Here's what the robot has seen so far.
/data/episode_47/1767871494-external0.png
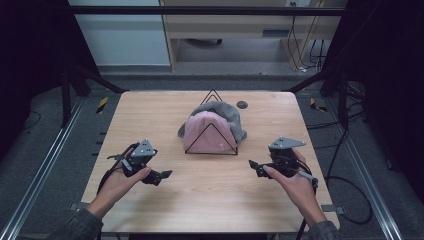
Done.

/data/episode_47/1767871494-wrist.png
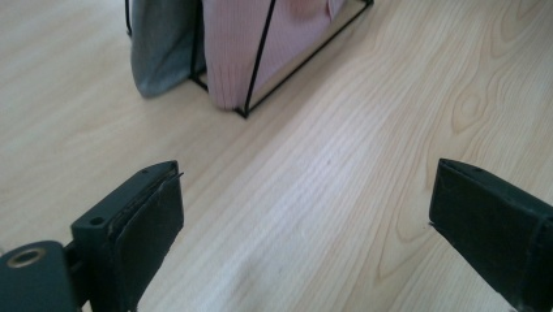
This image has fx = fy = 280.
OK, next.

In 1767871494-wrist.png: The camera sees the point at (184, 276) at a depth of 0.17 m.
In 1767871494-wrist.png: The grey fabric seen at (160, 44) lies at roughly 0.21 m from the camera.
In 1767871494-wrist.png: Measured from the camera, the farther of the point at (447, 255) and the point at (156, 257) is the point at (447, 255).
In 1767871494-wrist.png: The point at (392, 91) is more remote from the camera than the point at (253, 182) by 0.04 m.
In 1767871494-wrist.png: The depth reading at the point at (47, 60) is 0.26 m.
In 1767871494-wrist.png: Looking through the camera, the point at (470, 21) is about 0.27 m away.
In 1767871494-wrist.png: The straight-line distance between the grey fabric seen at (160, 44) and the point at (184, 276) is 0.16 m.
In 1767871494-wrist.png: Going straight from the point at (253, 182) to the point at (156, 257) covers 0.12 m.
